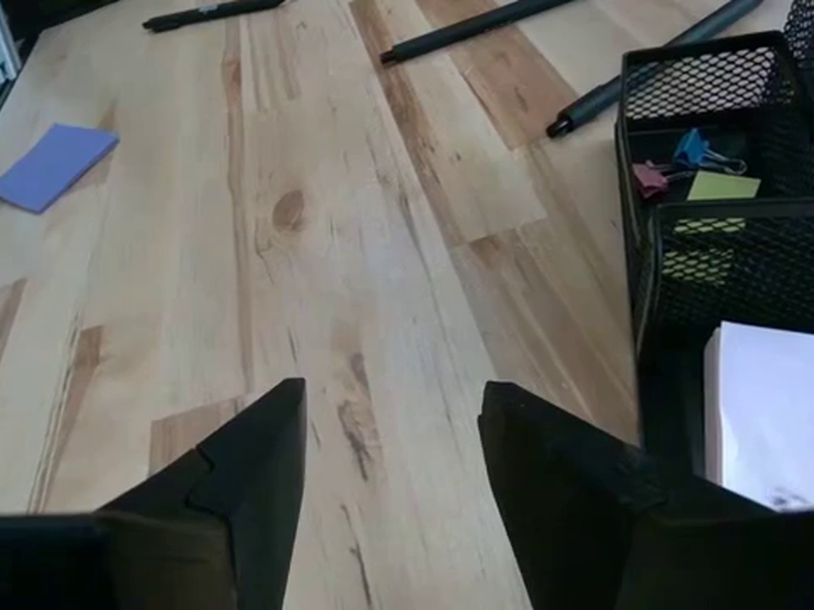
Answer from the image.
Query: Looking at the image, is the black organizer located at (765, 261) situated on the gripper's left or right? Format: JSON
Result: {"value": "right"}
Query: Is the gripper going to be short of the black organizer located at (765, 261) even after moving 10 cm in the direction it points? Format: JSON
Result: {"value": false}
